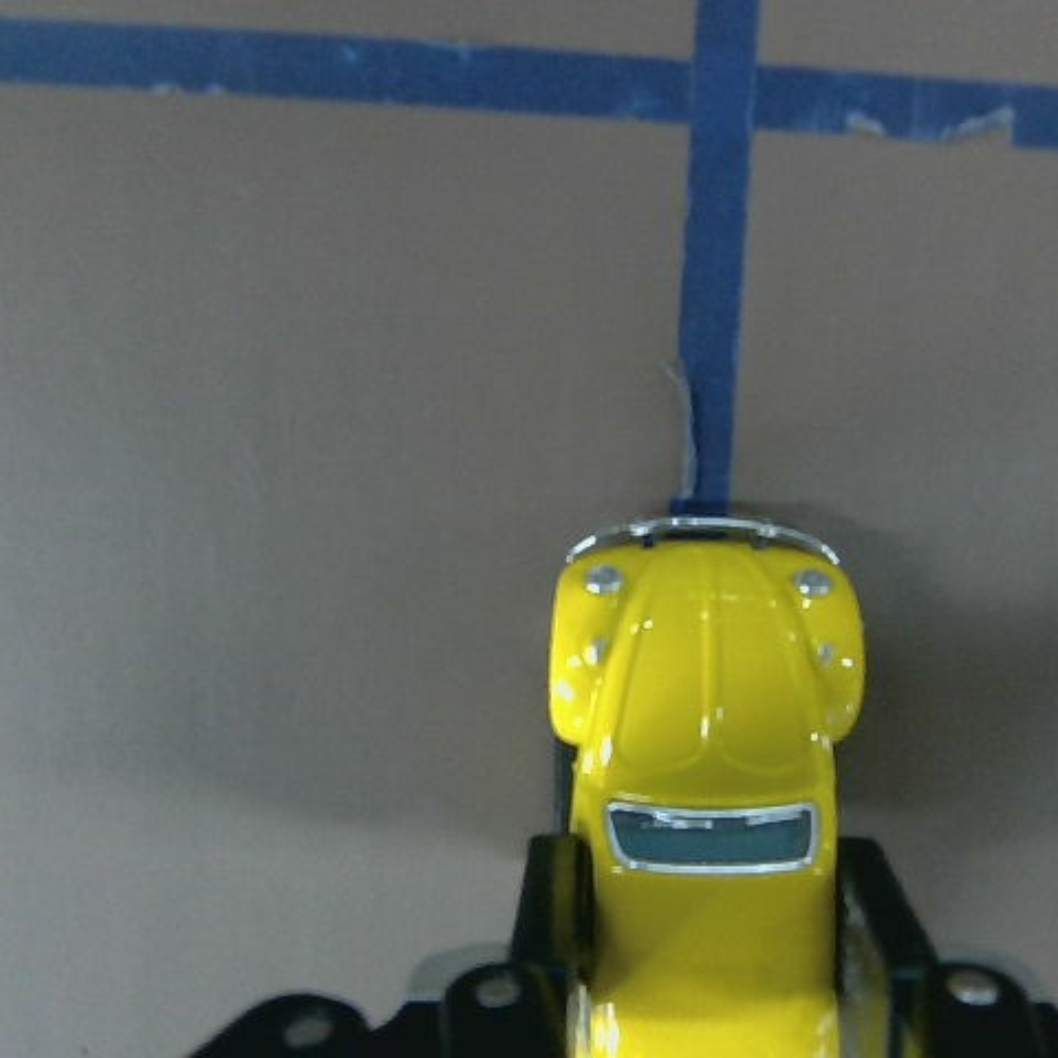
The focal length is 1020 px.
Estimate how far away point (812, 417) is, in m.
0.17
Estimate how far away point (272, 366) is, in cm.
16.5
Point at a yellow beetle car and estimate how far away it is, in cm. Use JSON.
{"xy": [708, 662], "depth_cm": 14.2}
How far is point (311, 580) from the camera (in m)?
0.17
